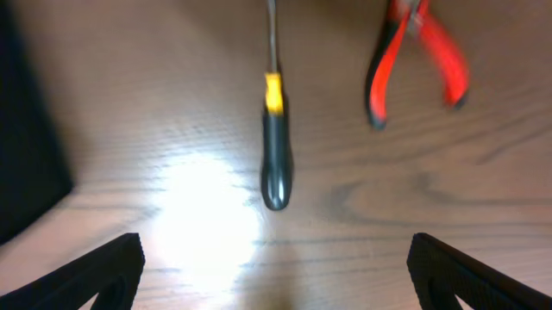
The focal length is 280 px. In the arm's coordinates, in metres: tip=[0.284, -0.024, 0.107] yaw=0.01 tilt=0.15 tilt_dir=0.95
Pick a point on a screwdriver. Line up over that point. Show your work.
Screwdriver: pixel (277, 171)
Going straight down, the gripper lands at: (260, 154)
Error right in the image ≈ 0.011 m
Error up in the image ≈ -0.010 m
Image right, in the arm's axes = (cos(yaw), sin(yaw)) = (cos(0.01), sin(0.01)) = (1.000, 0.010)
Image up, in the arm's axes = (-sin(yaw), cos(yaw)) = (-0.010, 1.000)
Move = error right × image right + error up × image up = 0.011 × (1.000, 0.010) + (-0.010) × (-0.010, 1.000) = (0.011, -0.010) m
Goal = tip + move = (0.284, -0.024) + (0.011, -0.010) = (0.295, -0.034) m
Distance to move = √(0.011² + (-0.010)²) = 0.015 m
Lined up to begin with (within 0.02 m)? 0.015 < 0.02, so yes
